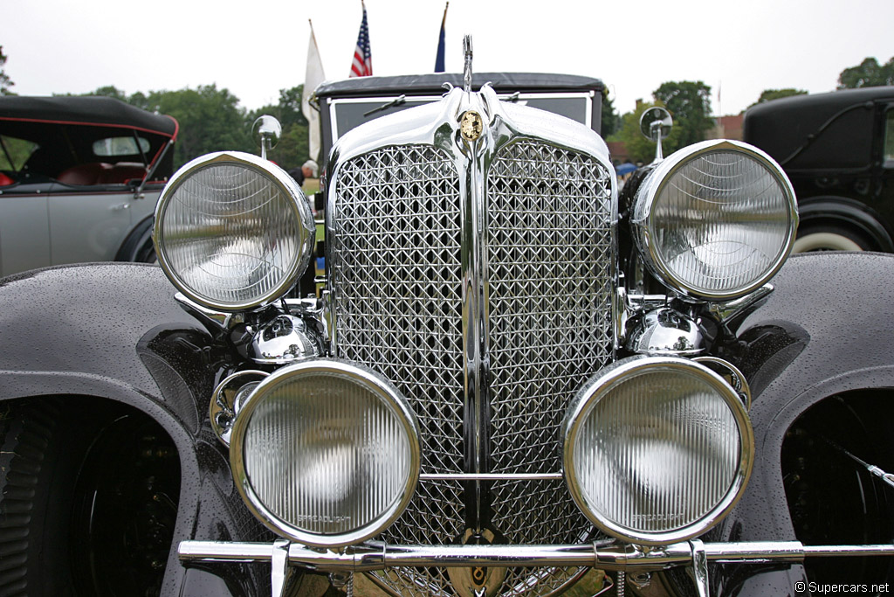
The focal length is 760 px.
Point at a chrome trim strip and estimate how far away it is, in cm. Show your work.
Pixel: (491, 476)
Opposite edges: (419, 476), (560, 476)
Apparent size = 560 - 419 = 141 px
Physical size ≈ 23.8 cm
Distance = focal length × physical size / apparent size = 760 × 23.8 / 141 = 128.3 cm
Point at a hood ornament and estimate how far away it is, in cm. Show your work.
Pixel: (467, 63)
Opposite edges: (467, 35), (467, 90)
Apparent size = 90 - 35 = 55 px
Physical size ≈ 10.7 cm
Distance = focal length × physical size / apparent size = 760 × 10.7 / 55 = 147.9 cm
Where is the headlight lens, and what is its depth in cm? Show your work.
Pixel: (657, 449)
Opposite edges: (569, 489), (745, 412)
Apparent size = √((745 - 569)² + (489 - 412)²) = 192 px
Physical size ≈ 31.4 cm
Distance = focal length × physical size / apparent size = 760 × 31.4 / 192 = 124.3 cm
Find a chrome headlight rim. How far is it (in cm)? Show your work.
Pixel: (369, 384)
Opposite edges: (271, 529), (378, 375)
Apparent size = √((378 - 271)² + (529 - 375)²) = 188 px
Physical size ≈ 30.1 cm
Distance = focal length × physical size / apparent size = 760 × 30.1 / 188 = 121.7 cm
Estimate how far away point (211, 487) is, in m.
1.475
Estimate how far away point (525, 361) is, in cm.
145.3
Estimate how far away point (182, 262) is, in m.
1.453
